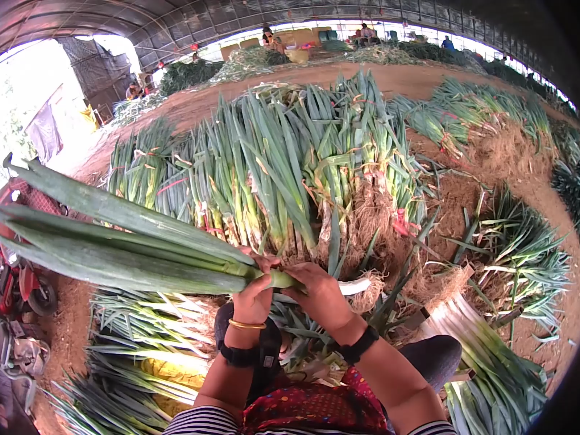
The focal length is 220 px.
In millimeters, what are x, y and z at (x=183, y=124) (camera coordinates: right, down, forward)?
(-1531, -1360, 2771)

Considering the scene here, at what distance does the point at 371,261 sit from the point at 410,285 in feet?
0.951

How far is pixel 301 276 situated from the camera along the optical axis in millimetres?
347

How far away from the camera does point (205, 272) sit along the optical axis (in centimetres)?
29.2

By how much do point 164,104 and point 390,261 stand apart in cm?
565.5

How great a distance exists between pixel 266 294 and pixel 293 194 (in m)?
0.583

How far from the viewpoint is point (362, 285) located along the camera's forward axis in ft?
1.544

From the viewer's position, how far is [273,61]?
4926 mm

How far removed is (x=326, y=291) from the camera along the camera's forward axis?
1.062 ft

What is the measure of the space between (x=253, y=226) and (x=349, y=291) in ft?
1.878

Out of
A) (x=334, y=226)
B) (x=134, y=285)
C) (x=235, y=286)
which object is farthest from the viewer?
(x=334, y=226)

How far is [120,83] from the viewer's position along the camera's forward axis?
16.142 feet

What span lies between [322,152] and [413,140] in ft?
4.097

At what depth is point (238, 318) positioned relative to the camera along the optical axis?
1.081ft

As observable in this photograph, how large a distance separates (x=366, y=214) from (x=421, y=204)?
22.56 inches

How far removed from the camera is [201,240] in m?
0.310

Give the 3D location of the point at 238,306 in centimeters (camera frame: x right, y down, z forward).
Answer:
(-7.8, 13.8, 31.9)

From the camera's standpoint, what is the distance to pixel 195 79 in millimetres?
4665

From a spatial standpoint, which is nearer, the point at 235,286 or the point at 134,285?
the point at 134,285

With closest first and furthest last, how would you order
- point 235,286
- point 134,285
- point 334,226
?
1. point 134,285
2. point 235,286
3. point 334,226

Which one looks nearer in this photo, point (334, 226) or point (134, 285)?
point (134, 285)

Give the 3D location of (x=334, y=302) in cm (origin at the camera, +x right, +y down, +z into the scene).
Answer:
(7.1, 13.0, 32.1)
